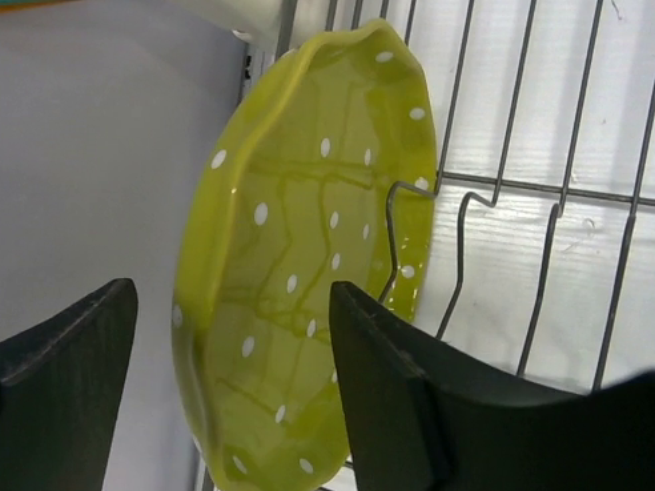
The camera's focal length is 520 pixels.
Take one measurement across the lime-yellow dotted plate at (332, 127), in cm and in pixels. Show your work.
True size ≈ 16.3 cm
Edge pixels: (219, 487), (366, 26)
Apparent size = √((366 - 219)² + (487 - 26)²) = 484 px
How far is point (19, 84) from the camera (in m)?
0.200
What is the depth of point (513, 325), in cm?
28.3
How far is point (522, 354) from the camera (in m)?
0.280
